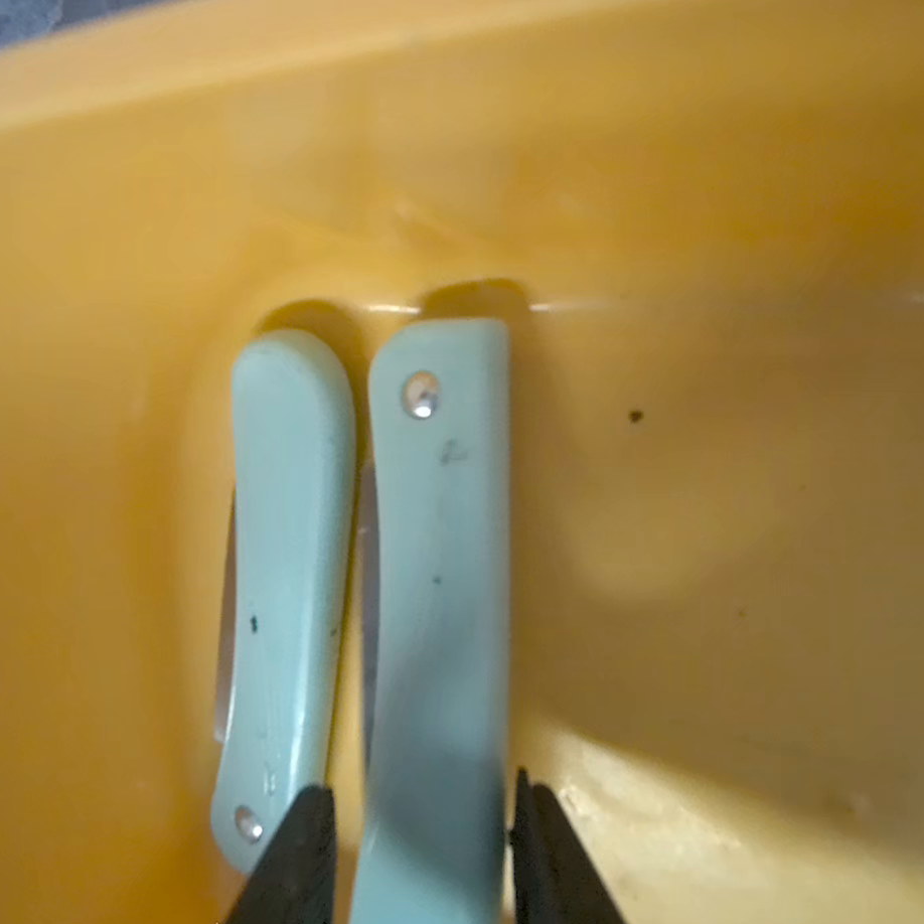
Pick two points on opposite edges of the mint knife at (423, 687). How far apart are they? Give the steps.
Physical size ~ 2.0 cm
Endpoints: (368, 685), (509, 691)
Apparent size = sqrt((509 - 368)**2 + (691 - 685)**2) = 141 px
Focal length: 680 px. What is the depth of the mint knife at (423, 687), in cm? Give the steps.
Depth = focal length * physical size / apparent size = 680 * 2.0 / 141 = 9.6 cm
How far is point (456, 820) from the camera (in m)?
0.09
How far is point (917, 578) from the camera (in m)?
0.09
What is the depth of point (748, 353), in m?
0.09
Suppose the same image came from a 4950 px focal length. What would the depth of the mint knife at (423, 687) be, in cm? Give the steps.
Depth = focal length * physical size / apparent size = 4950 * 2.0 / 141 = 70.2 cm
